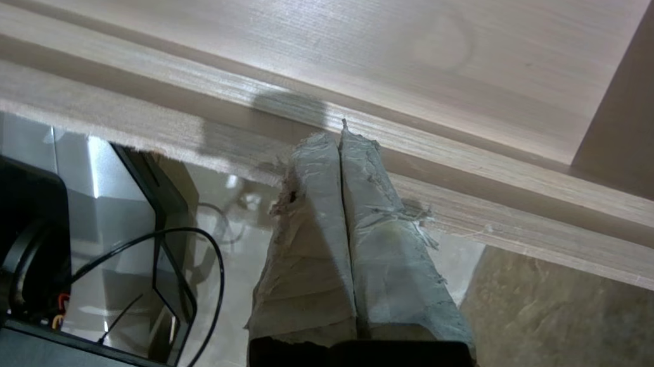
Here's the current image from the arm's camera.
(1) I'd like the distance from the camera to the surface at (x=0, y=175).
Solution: Around 38.2 centimeters.
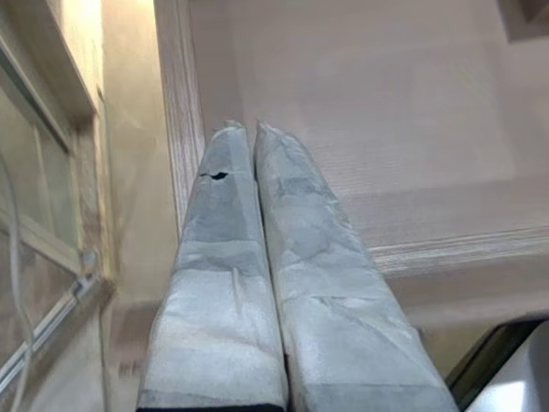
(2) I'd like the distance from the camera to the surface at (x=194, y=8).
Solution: Around 42.7 centimeters.
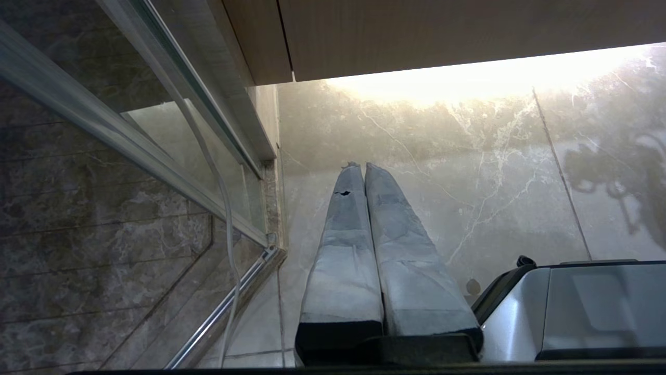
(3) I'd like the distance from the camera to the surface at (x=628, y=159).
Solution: Around 68.1 centimeters.
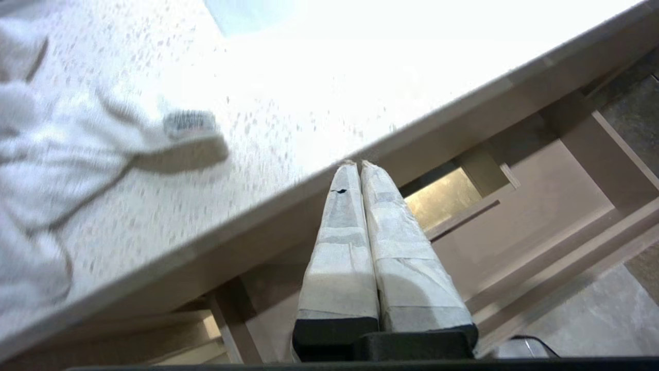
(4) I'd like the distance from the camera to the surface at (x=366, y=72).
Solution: Around 25.8 centimeters.
